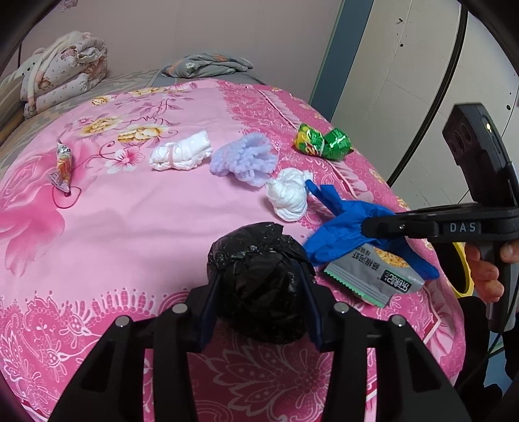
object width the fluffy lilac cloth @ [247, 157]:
3.0 inches
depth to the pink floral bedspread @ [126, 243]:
6.0 inches
